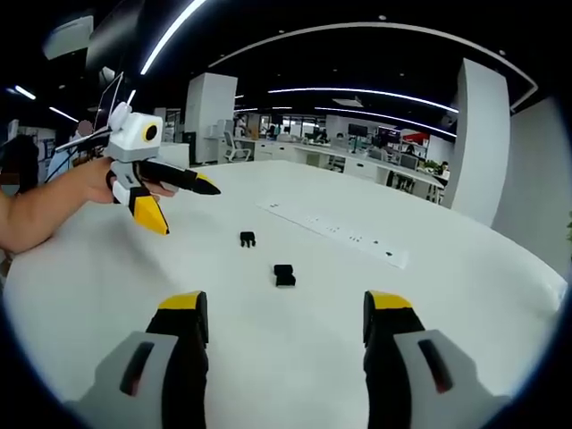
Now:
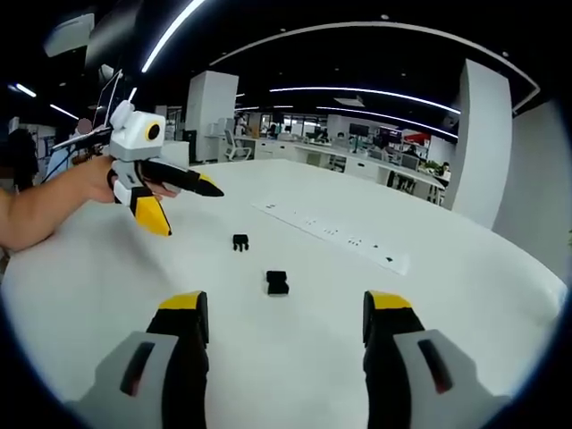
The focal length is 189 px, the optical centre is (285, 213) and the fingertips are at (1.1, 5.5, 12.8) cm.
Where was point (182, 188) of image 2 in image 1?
[180, 187]
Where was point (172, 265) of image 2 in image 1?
[171, 264]
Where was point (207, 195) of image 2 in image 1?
[205, 193]
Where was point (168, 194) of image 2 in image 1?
[166, 193]
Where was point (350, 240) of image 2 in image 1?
[351, 237]
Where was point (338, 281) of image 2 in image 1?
[340, 274]
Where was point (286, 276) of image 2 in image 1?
[292, 269]
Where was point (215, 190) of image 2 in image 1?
[212, 189]
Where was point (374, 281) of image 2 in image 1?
[375, 277]
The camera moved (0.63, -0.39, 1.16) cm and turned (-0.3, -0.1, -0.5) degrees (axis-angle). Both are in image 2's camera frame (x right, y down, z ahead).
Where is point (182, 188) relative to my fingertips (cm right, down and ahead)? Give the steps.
Same point in image 1: (180, 187)
Lens distortion: too large to triangulate
Depth ≈ 25.4 cm
Right of the camera ≈ -15.5 cm
Down from the camera ≈ -3.8 cm
From the fingertips = (right, down, depth) - fingertips = (-15.5, -3.8, 25.4) - (1.1, 5.5, 12.8) = (-16.6, -9.3, 12.6) cm
Would the fingertips close on that exact spot? no
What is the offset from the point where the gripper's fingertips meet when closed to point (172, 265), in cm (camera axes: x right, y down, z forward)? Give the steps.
Same point in image 1: (171, 264)
Lens distortion: too large to triangulate
Depth ≈ 17.6 cm
Right of the camera ≈ -12.4 cm
Down from the camera ≈ 5.8 cm
From the fingertips = (right, down, depth) - fingertips = (-12.4, 5.8, 17.6) - (1.1, 5.5, 12.8) = (-13.5, 0.3, 4.8) cm
Would the fingertips close on that exact spot? no
